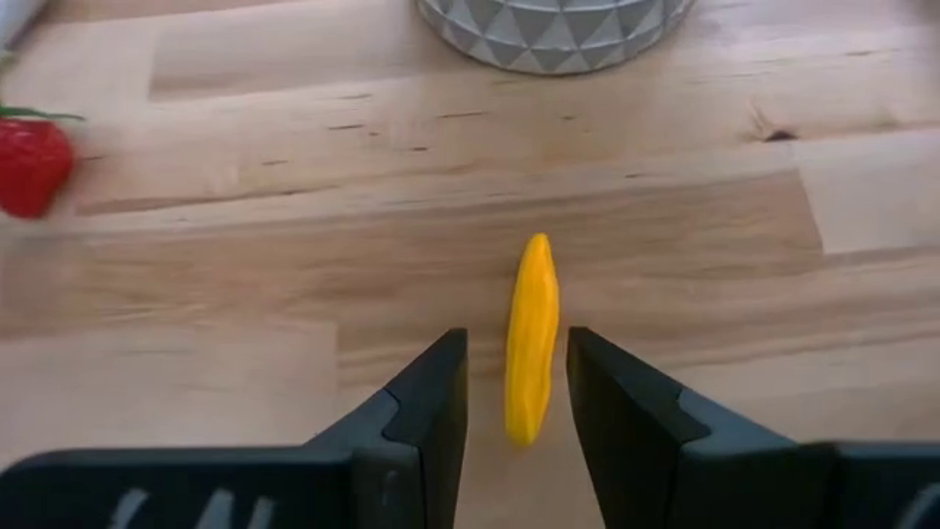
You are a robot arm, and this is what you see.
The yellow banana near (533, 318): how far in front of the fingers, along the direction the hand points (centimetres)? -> 3.8 centimetres
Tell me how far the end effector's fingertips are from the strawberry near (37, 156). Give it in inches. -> 7.1 inches
